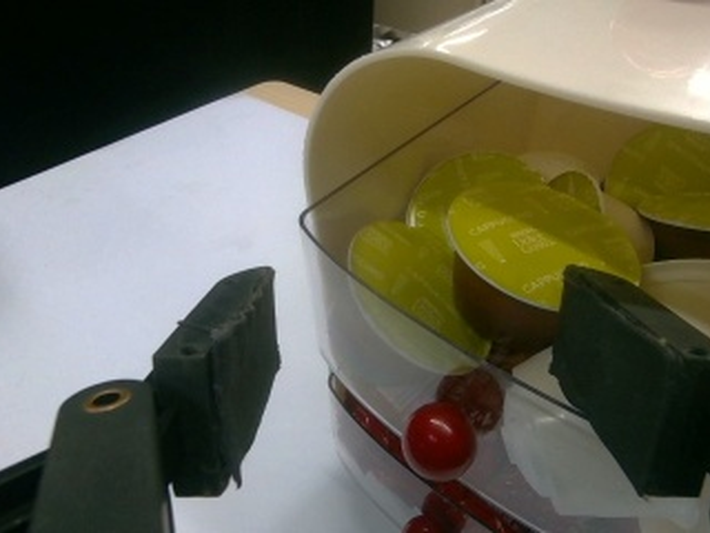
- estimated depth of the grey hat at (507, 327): No grey hat visible
- Euclidean the red knob at (440, 438)–the surface at (404, 292): 4.5 centimetres
- 3D dist the green-lidded capsules at (535, 238) to the surface at (207, 327): 10.0 centimetres
